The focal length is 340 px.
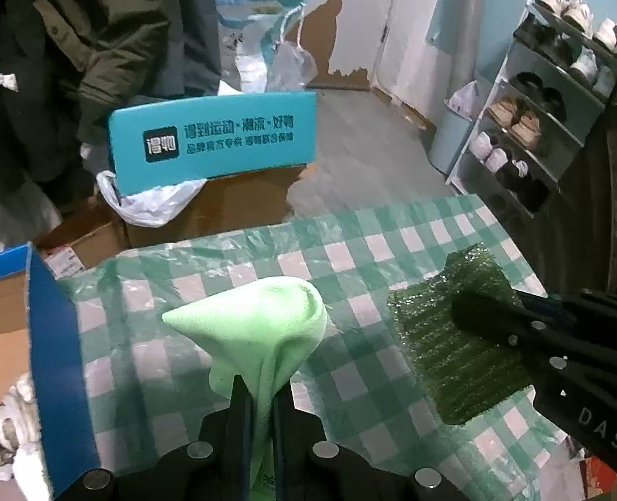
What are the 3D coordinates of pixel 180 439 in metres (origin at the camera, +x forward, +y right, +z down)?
(0.217, -0.098, 0.148)

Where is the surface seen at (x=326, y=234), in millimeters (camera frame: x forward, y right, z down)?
(396, 22, -19)

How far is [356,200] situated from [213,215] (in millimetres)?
590

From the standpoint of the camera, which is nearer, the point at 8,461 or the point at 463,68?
the point at 8,461

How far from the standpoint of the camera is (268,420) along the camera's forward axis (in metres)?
0.096

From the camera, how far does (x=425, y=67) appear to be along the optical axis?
4.840ft

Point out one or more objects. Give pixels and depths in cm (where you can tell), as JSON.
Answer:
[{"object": "shoe rack", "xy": [547, 112]}, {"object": "open blue cardboard box", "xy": [53, 367], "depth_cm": 16.9}, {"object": "light green cloth", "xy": [259, 318], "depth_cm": 10.3}]

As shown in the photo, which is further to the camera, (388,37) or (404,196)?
(388,37)

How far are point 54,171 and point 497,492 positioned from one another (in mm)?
742

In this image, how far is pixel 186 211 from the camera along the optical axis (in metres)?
0.553

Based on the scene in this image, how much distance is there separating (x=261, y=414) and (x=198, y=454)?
0.031m

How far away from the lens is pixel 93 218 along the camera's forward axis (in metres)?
0.624

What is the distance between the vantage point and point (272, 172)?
0.600m

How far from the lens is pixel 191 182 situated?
49.1 centimetres

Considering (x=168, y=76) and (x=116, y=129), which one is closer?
(x=116, y=129)

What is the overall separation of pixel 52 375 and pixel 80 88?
41.6 centimetres

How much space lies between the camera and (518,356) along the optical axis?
135 millimetres

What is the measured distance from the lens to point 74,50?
0.362 m
